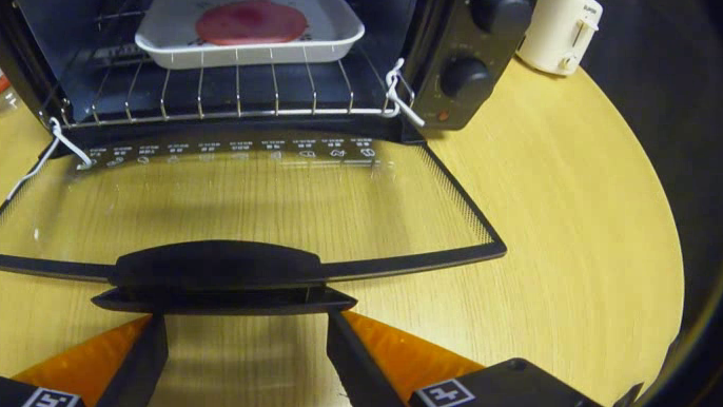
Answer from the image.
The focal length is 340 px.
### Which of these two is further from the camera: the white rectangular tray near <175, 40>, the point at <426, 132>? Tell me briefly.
The point at <426, 132> is farther.

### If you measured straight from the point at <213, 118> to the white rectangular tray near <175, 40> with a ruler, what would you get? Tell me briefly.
They're about 2.8 inches apart.

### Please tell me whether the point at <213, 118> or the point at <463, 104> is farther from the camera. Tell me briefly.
The point at <463, 104>, it's more distant.

